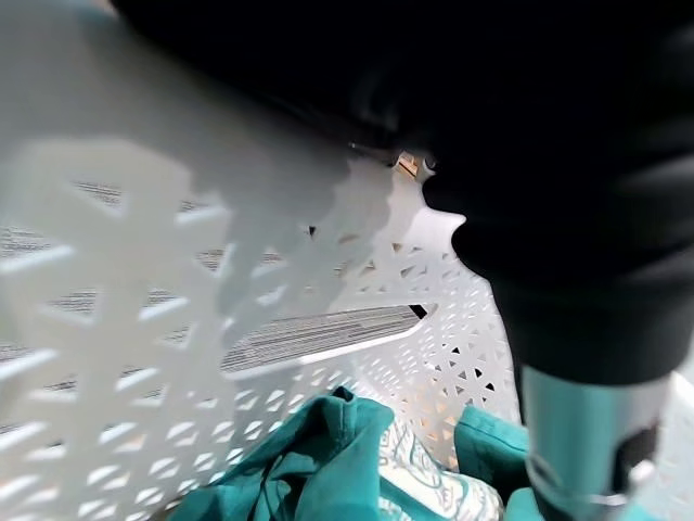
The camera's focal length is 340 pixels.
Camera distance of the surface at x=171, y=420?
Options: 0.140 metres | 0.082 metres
0.082 metres
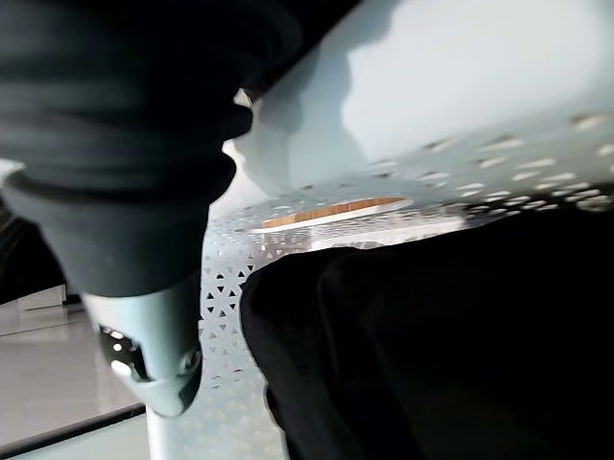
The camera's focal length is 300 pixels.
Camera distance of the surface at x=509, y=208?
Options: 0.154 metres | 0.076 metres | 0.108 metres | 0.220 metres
0.108 metres
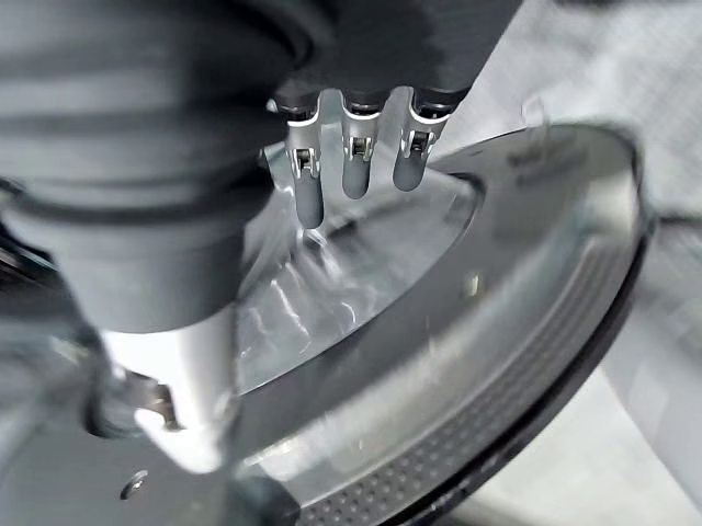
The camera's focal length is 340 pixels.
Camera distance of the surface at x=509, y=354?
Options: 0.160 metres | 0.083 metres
0.083 metres
